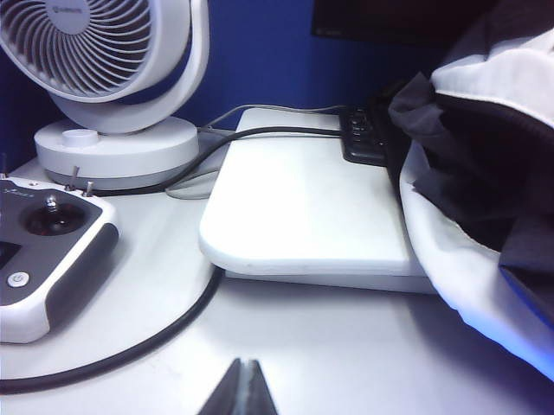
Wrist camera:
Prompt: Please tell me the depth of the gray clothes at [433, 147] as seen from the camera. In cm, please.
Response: 31.1 cm

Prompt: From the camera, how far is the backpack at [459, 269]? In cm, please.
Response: 26.3 cm

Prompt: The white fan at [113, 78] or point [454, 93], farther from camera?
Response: the white fan at [113, 78]

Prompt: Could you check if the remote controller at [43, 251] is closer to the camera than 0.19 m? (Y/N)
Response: N

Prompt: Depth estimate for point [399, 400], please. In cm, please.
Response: 26.1 cm

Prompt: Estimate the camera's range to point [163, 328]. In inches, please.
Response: 11.8 in

